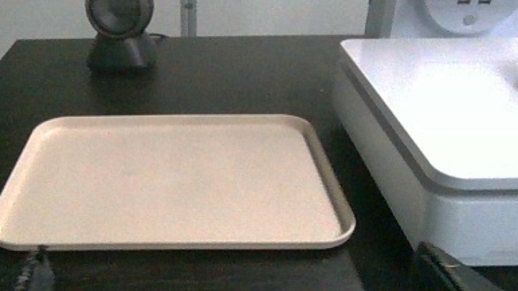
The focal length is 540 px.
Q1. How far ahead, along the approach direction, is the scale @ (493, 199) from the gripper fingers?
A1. About 21.4 cm.

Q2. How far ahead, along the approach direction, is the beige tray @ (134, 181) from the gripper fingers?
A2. About 35.0 cm.

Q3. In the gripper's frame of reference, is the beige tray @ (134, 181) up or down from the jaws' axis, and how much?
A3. It's 21.4 cm down.

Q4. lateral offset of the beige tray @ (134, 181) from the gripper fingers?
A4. About 5.0 cm left, I think.

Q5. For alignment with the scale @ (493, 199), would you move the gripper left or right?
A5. I'd say right.

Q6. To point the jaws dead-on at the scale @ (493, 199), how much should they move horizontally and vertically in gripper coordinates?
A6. Shift 20.0 cm right and 13.8 cm down.

